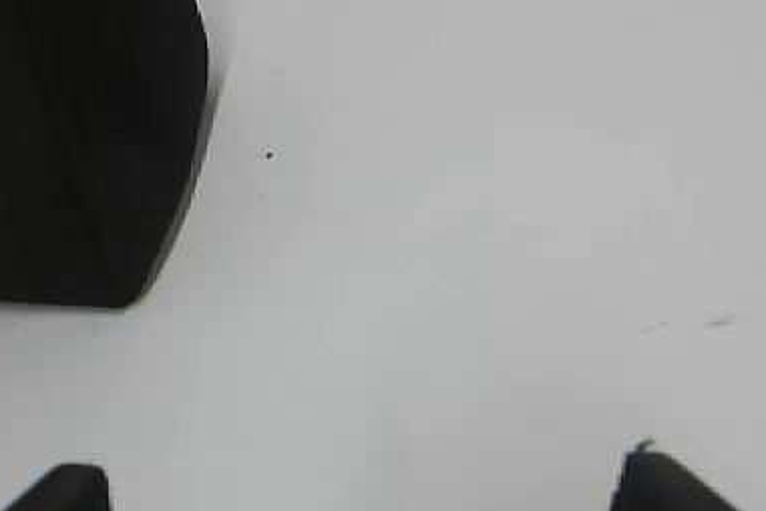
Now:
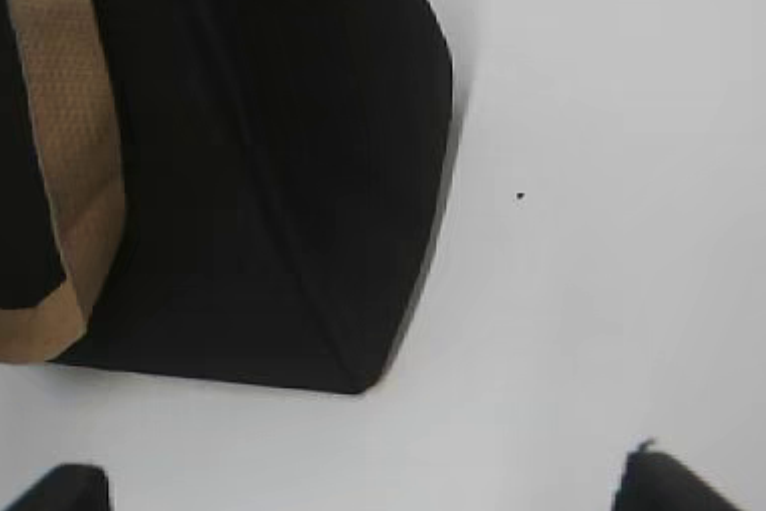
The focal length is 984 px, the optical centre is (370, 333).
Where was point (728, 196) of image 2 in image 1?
[442, 153]
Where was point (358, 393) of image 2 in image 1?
[119, 308]
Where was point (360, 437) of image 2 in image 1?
[119, 345]
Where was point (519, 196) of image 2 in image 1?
[269, 155]
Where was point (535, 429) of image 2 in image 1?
[283, 331]
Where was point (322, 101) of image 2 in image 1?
[92, 7]
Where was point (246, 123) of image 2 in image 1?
out of view
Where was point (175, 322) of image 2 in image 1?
out of view
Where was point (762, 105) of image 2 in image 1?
[468, 90]
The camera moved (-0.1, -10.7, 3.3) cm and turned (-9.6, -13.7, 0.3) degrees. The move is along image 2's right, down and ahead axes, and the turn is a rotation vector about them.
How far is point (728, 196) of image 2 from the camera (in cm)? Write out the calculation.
In image 1: (442, 153)
Lens distortion: small
Corrected for the turn = (442, 153) rotated by (9.6, 13.7, -0.3) degrees = (696, -40)
Disparity in y = -40 - 196 = -236 px
Pixels from centre = -40 - 333 = -373 px
Depth = (focal length * move down - pixels from centre * move ahead) / disparity = (984 * (-10.7) - (-373) * 3.3) / (-236) = (-10528.8 - (-1230.9)) / (-236) = -9297.9 / (-236) = 39.4 cm
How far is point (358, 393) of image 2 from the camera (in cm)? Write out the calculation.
In image 1: (119, 308)
Lens distortion: small
Corrected for the turn = (119, 308) rotated by (9.6, 13.7, -0.3) degrees = (357, 144)
Disparity in y = 144 - 393 = -249 px
Pixels from centre = 144 - 333 = -189 px
Depth = (focal length * move down - pixels from centre * move ahead) / disparity = (984 * (-10.7) - (-189) * 3.3) / (-249) = (-10528.8 - (-623.7)) / (-249) = -9905.1 / (-249) = 39.8 cm
